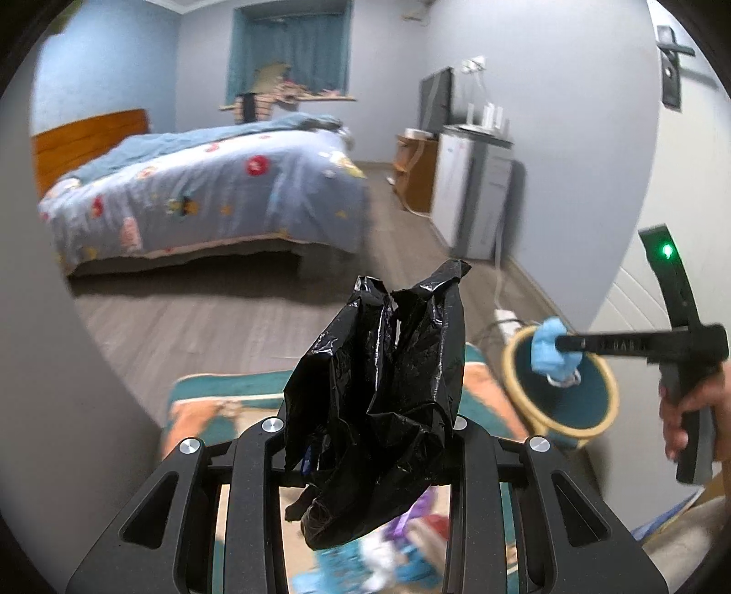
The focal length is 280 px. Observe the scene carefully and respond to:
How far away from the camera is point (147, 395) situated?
57.8 centimetres

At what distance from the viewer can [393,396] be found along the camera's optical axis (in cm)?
8.5

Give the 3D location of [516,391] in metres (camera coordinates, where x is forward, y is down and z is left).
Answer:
(0.370, 0.136, -0.227)

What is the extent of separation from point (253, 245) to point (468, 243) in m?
0.940

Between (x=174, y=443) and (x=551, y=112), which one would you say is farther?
(x=551, y=112)

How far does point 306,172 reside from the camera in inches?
31.64

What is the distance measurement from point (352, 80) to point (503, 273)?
2.823 metres

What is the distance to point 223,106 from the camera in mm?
2458

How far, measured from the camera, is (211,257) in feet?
3.832

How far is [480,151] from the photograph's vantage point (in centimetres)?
98.8

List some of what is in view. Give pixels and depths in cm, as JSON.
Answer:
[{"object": "black plastic bag", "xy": [384, 402], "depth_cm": 8.3}, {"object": "mask", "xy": [551, 349], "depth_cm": 23.6}, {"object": "bin", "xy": [564, 397], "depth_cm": 49.2}]

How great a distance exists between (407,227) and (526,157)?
0.779m

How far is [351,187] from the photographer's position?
32.40 inches

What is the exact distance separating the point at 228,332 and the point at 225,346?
0.189 ft

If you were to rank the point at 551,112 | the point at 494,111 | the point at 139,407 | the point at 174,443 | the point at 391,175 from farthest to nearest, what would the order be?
1. the point at 391,175
2. the point at 494,111
3. the point at 551,112
4. the point at 139,407
5. the point at 174,443

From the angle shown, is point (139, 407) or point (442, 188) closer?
point (139, 407)

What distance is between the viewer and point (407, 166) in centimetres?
166.1

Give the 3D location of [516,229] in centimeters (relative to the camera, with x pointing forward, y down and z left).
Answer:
(112.8, -33.1, -68.7)
